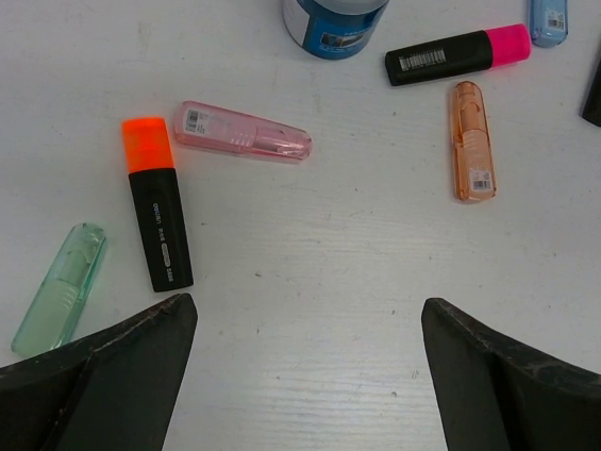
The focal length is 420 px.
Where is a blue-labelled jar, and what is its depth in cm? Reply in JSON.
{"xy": [333, 29], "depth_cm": 24.9}
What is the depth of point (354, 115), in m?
0.29
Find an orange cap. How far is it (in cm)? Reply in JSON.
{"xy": [146, 137], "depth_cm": 24.7}
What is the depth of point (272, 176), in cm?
27.5
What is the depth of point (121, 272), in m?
0.26
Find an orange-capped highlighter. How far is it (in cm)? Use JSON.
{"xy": [153, 180], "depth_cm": 24.6}
